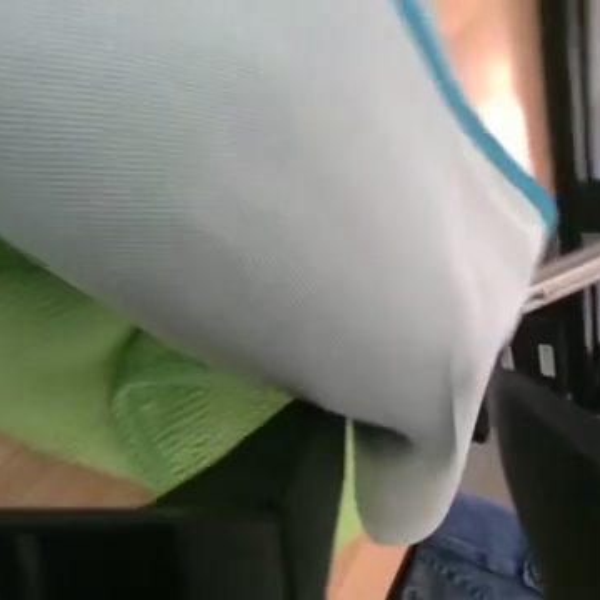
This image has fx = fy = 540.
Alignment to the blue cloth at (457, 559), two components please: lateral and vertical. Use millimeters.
34 to the right, 168 down

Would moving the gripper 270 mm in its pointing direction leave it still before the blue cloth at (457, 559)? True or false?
False

